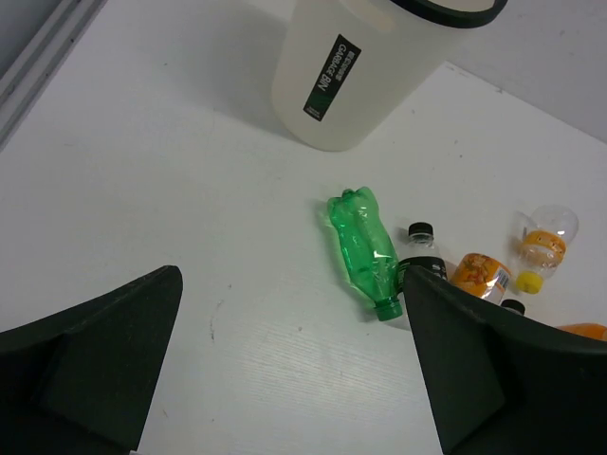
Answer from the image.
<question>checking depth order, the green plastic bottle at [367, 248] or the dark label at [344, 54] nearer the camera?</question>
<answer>The dark label</answer>
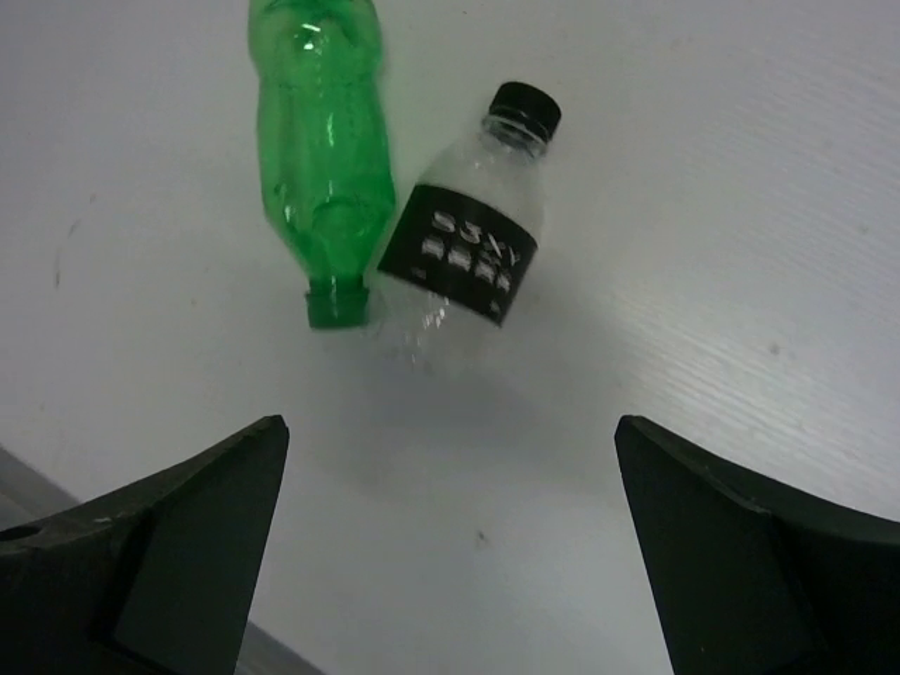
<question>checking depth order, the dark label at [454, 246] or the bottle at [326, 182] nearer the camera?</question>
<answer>The dark label</answer>
